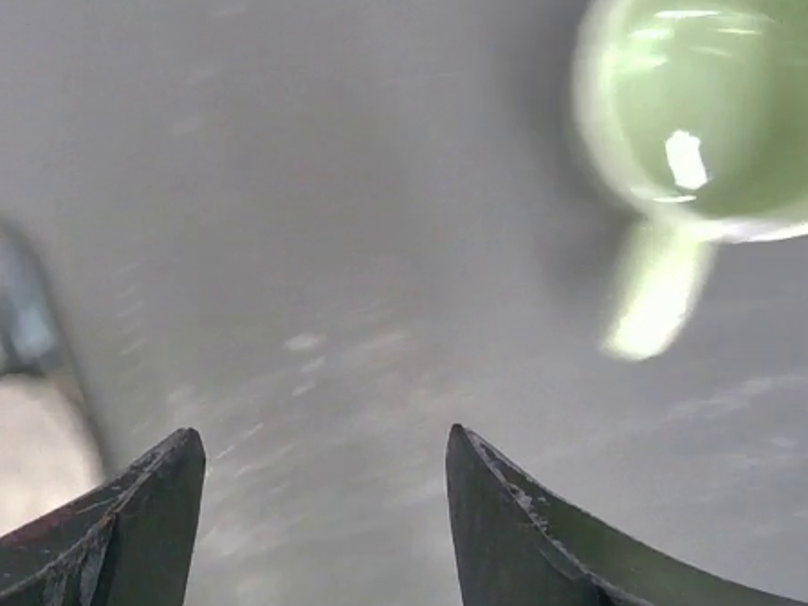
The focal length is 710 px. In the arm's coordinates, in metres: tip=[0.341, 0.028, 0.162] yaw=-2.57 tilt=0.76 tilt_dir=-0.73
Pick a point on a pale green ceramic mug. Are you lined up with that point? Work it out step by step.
Pale green ceramic mug: at (745, 100)
Spot straight below the gripper: (419, 345)
Offset right in the image ≈ 0.116 m
Offset up in the image ≈ 0.095 m
Image right, in the arm's axes = (cos(yaw), sin(yaw)) = (cos(-2.57), sin(-2.57)) = (-0.841, -0.541)
Image up, in the arm's axes = (-sin(yaw), cos(yaw)) = (0.541, -0.841)
Move = offset right × image right + offset up × image up = 0.116 × (-0.841, -0.541) + 0.095 × (0.541, -0.841) = (-0.046, -0.143) m
Goal = tip + move = (0.341, 0.028) + (-0.046, -0.143) = (0.295, -0.115) m
Length of the move = √((-0.046)² + (-0.143)²) = 0.150 m
Lined up (within 0.02 m)? 0.150 ≥ 0.02, so no
